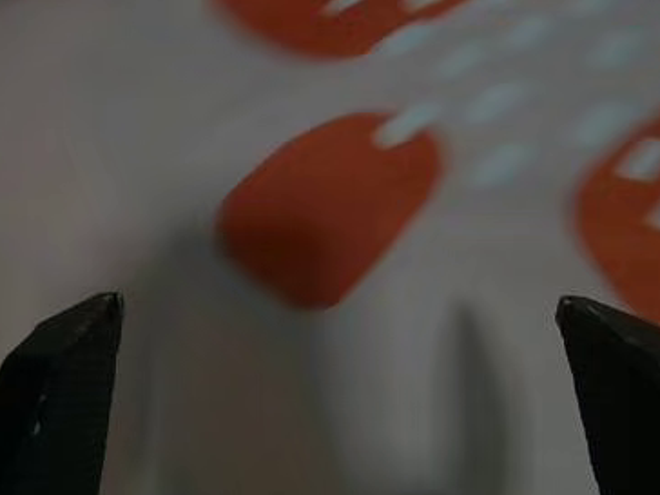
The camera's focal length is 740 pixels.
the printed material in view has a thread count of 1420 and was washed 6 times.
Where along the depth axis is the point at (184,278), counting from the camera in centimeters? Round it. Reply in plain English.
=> Roughly 18 centimeters from the viewpoint.
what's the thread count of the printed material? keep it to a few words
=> 1420 thread count
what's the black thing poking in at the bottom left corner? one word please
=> gripper
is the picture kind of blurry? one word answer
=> yes
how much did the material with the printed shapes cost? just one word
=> unknown
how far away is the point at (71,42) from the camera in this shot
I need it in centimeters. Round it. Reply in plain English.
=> Its depth is about 21 centimeters.
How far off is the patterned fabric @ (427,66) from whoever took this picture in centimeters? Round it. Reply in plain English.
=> 20 centimeters from the camera.
